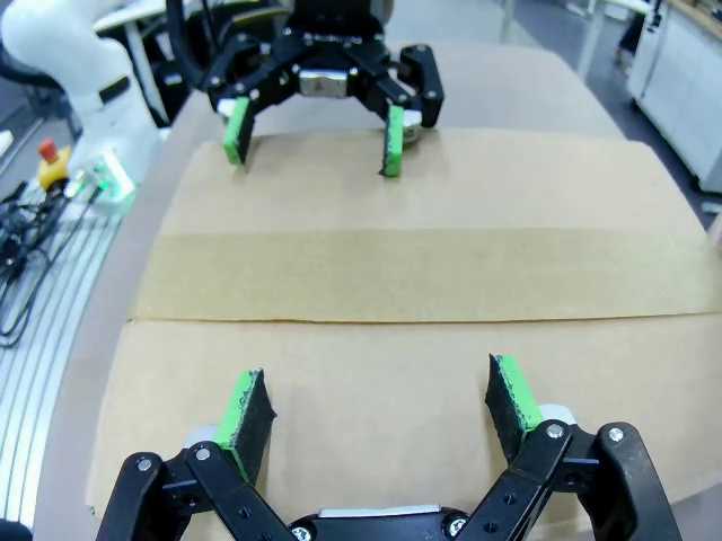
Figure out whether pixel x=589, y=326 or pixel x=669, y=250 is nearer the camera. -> Pixel x=589, y=326 sits closer.
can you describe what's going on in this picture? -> an open black gripper with green-backed fingers reaches in from the bottom edge, and a similar gripper hangs over the far end of the table. the table is covered with brown paper or cardboard and has nothing set out on it. part of a white robot arm and some black cables show on the left.
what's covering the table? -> brown paper or cardboard
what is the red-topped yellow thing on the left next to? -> it's next to the base of the white robot arm.
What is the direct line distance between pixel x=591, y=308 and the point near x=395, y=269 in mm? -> They're about 96 millimeters apart.
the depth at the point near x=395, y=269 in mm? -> 191 millimeters.
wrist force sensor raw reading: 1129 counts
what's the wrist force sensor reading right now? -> 1129 counts
